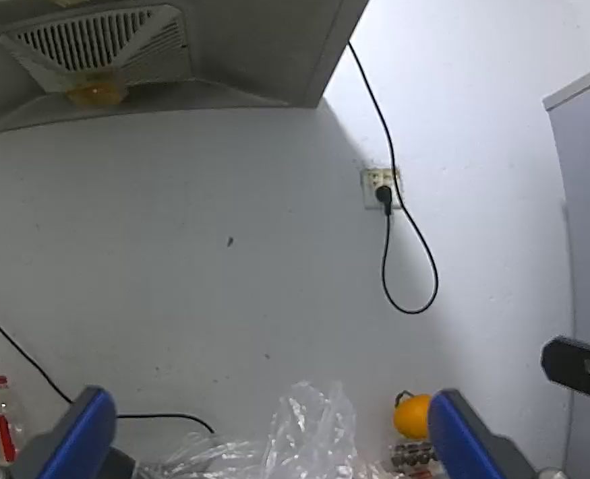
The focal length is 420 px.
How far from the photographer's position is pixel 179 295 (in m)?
0.81

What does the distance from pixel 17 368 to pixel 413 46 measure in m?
1.23

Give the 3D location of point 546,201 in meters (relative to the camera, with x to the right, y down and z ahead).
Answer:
(0.683, -0.117, 0.971)

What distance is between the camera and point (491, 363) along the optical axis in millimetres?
885

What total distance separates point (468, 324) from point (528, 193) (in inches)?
15.47

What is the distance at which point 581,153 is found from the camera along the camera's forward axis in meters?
0.68

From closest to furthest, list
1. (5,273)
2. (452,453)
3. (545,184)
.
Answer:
1. (452,453)
2. (5,273)
3. (545,184)

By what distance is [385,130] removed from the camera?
910 millimetres

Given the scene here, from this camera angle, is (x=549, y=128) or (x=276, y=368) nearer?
(x=276, y=368)

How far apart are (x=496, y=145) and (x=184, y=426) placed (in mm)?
1001

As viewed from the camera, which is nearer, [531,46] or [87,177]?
[87,177]

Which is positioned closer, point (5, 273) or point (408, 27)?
point (5, 273)

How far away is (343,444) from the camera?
56.7 centimetres

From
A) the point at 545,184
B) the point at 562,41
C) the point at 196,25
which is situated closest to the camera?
the point at 196,25

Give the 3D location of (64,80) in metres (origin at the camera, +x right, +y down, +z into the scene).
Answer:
(-0.419, -0.308, 0.643)

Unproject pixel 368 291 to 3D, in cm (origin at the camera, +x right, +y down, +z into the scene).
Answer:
(15.6, 10.8, 86.3)

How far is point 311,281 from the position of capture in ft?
2.78

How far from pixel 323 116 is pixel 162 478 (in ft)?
2.59

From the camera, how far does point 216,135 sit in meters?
0.86

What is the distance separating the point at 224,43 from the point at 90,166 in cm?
39.8

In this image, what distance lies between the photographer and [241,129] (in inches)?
34.40

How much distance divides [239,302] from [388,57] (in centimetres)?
69.6

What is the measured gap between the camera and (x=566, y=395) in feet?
2.98
